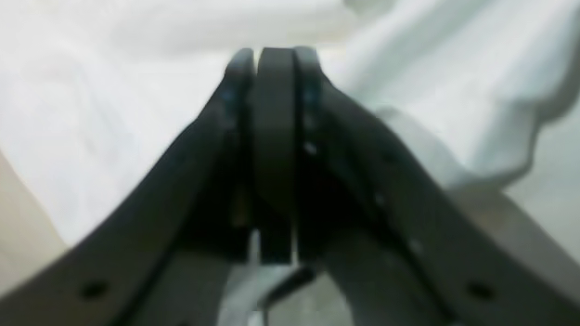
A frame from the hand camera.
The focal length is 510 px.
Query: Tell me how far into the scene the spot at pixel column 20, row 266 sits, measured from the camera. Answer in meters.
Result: 0.302
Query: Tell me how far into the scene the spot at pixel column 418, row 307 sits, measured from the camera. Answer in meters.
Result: 0.063
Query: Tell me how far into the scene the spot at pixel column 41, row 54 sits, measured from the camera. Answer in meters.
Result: 0.279
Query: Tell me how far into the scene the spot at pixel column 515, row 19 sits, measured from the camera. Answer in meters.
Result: 0.124
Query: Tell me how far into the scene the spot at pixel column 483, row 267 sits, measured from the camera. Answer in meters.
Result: 0.062
